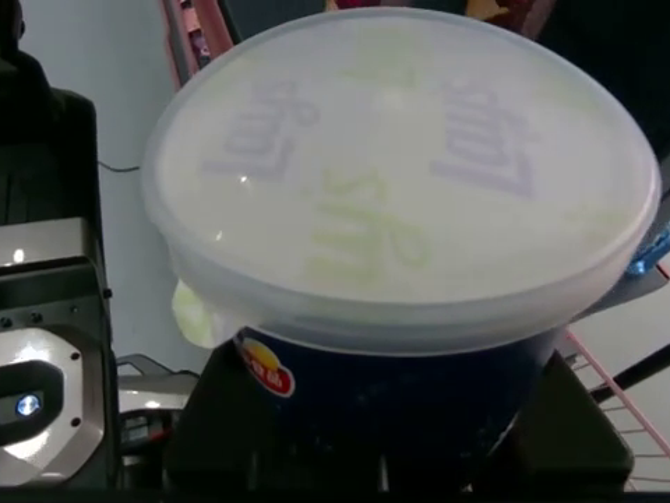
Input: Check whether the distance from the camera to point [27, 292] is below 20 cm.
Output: no
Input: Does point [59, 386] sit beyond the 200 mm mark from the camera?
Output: yes
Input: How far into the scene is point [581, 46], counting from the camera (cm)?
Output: about 42.4 cm
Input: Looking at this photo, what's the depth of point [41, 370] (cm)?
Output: about 36.3 cm
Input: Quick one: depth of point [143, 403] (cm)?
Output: about 93.4 cm
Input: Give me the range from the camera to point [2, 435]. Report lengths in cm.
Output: about 34.6 cm
